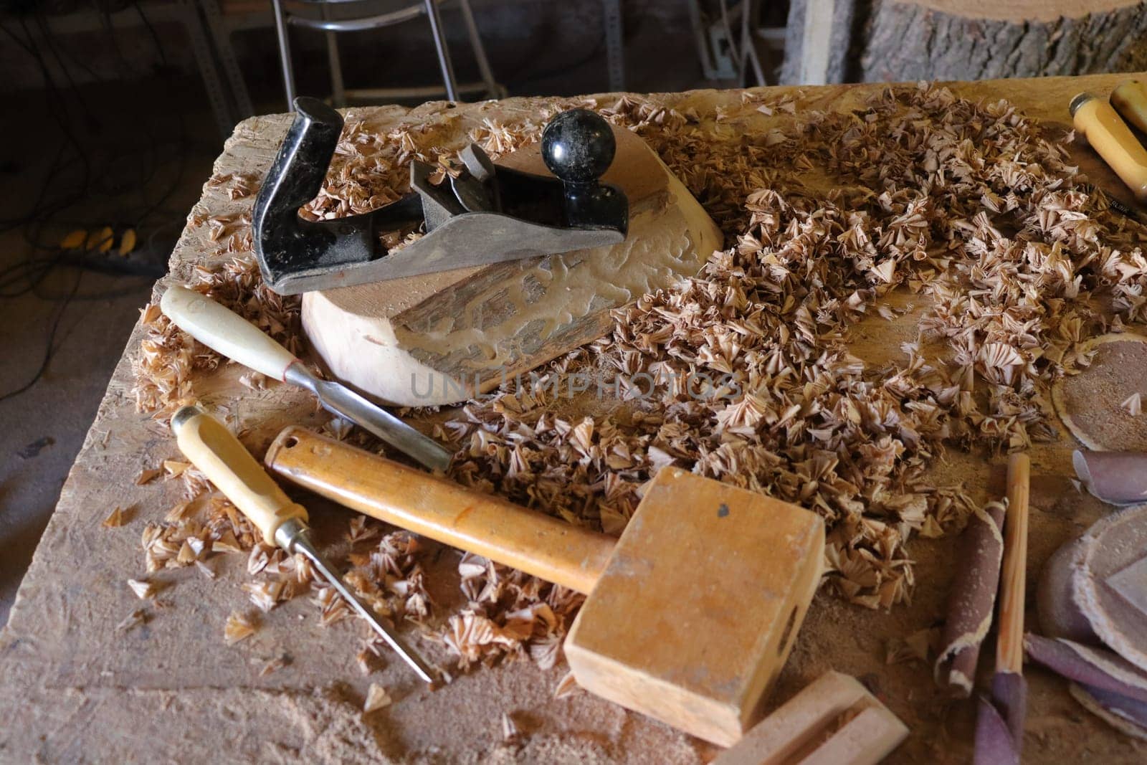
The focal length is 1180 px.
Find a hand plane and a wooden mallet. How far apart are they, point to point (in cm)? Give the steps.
Hand plane: at (435, 211), depth ≈ 72.3 cm
Wooden mallet: at (641, 584), depth ≈ 57.7 cm
Gap across the image ≈ 23.6 cm
Depth gap = 72.3 − 57.7 = 14.6 cm
Distance = √(gap across the image² + depth gap²) = √(23.6² + 14.6²) = 27.8 cm
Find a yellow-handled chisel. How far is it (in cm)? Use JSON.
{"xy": [269, 510], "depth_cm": 63.8}
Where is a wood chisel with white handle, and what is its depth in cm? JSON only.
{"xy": [290, 371], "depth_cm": 73.0}
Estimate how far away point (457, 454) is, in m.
0.701
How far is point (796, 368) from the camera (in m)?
0.731
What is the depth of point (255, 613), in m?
0.640
